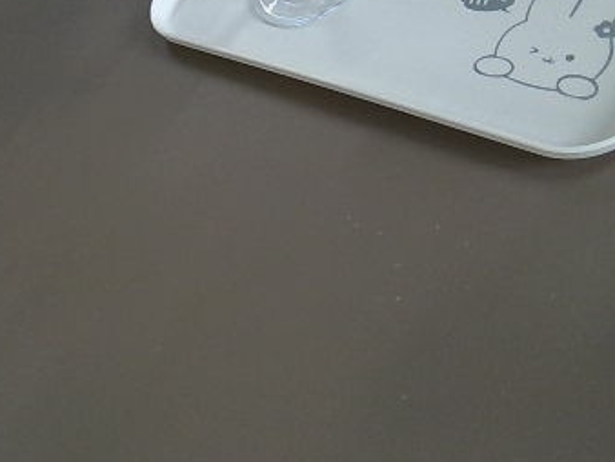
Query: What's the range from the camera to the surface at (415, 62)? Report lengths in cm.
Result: about 43.8cm
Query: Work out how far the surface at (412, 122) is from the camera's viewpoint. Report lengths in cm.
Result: about 42.3cm
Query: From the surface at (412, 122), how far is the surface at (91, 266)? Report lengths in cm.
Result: about 18.8cm
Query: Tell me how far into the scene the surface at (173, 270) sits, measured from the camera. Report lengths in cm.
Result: about 43.4cm
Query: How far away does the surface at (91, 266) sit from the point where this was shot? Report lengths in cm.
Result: about 45.6cm
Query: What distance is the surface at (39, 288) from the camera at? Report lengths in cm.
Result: about 46.3cm
